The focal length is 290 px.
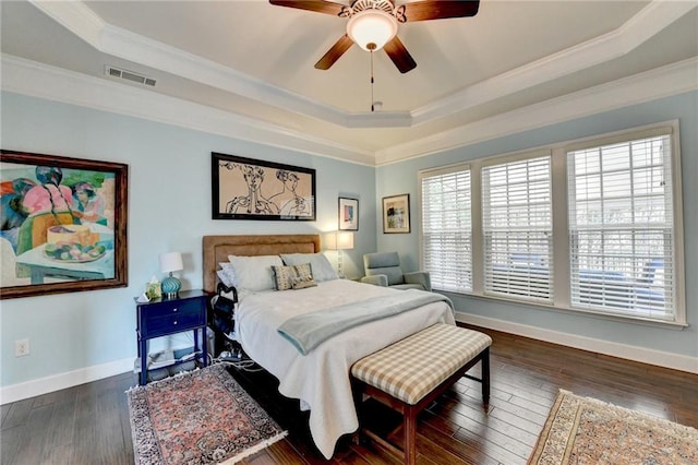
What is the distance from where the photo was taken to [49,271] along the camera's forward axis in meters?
2.50

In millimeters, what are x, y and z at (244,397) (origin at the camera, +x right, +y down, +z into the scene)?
(-832, 1320, 2318)

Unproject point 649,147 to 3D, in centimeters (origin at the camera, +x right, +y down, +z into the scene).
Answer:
(292, -82, 282)

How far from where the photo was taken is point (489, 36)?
8.04ft

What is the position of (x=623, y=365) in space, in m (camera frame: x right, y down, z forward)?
(2.66, 1.28, 2.81)

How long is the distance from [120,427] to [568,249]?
174 inches

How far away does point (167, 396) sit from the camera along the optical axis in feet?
7.70

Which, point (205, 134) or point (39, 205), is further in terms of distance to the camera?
point (205, 134)

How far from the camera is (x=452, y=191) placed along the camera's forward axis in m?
4.35

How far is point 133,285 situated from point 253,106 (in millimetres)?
2278

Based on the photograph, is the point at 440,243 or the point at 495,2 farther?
the point at 440,243

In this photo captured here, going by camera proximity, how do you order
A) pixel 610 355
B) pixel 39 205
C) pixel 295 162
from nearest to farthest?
1. pixel 39 205
2. pixel 610 355
3. pixel 295 162

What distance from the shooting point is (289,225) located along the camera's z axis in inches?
165

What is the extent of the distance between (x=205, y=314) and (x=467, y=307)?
341 centimetres

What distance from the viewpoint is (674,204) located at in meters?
2.70

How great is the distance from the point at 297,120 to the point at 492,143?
2.61 metres

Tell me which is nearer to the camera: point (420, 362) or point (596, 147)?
point (420, 362)

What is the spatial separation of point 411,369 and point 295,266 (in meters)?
1.99

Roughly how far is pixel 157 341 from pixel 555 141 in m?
4.95

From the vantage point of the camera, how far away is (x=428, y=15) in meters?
1.83

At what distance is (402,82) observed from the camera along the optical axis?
3168 mm

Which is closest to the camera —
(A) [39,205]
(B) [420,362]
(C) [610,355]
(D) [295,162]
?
(B) [420,362]

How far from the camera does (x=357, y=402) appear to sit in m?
1.86
